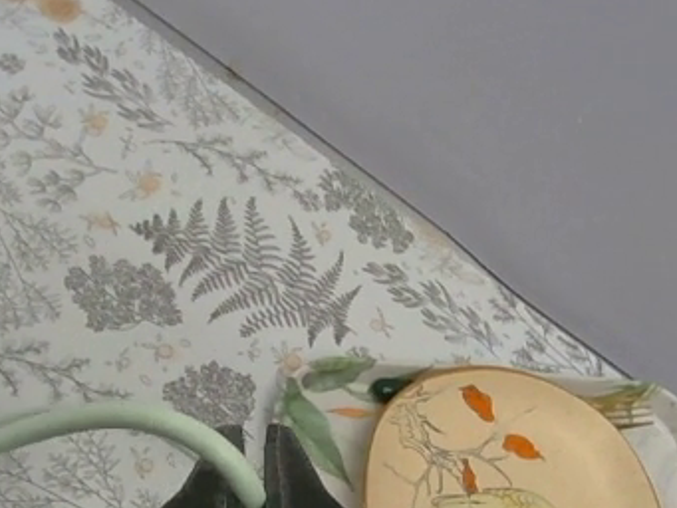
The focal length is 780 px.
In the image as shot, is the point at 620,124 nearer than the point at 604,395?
Yes

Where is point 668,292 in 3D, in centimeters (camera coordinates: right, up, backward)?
(21.7, -2.7, -53.8)

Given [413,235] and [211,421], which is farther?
[413,235]

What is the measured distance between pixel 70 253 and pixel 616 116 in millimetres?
338

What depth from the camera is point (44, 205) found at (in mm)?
492

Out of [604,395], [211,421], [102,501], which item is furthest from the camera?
[604,395]

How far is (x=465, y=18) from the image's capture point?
491mm

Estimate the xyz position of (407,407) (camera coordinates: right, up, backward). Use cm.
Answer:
(4.2, -9.4, -47.6)

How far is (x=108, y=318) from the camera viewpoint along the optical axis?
1.537 ft

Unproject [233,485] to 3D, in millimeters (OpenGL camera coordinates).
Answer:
(-14, -32, -104)

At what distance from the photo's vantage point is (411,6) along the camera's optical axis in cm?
50.4

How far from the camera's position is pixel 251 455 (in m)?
0.12

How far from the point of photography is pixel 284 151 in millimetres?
574

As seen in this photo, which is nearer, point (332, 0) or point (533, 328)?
point (332, 0)

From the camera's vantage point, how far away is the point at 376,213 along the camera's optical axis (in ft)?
1.89

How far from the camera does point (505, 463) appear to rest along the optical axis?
49.0 centimetres

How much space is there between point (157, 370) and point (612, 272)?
312 millimetres

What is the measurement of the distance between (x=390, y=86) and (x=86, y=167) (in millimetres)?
212

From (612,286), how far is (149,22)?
38.8cm

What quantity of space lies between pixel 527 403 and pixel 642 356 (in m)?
0.12

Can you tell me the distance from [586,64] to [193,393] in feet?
0.97

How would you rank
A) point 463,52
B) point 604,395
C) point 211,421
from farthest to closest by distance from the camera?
point 604,395, point 463,52, point 211,421

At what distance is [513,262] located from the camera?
58.8cm
